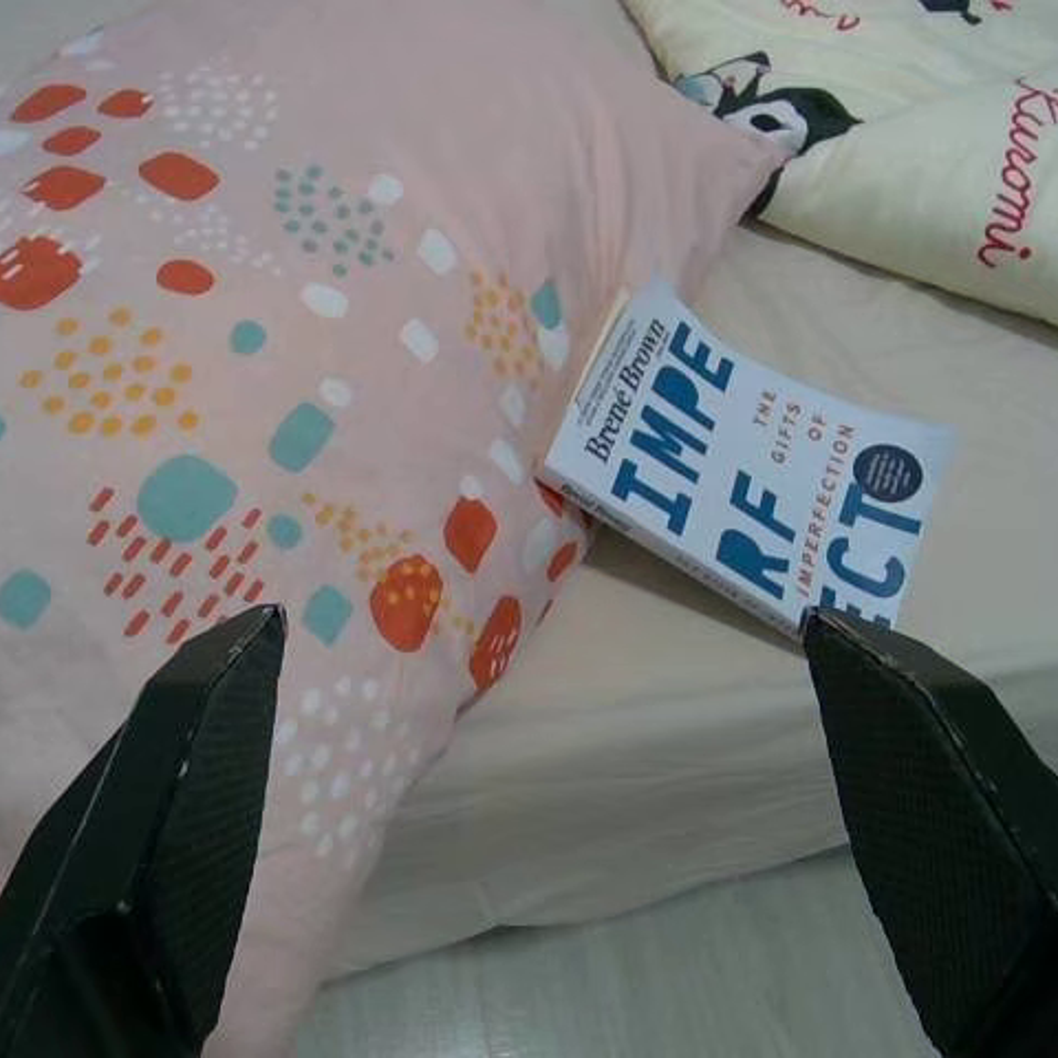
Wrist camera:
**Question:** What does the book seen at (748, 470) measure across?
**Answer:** 19.8cm.

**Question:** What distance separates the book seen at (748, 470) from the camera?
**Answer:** 46.9cm.

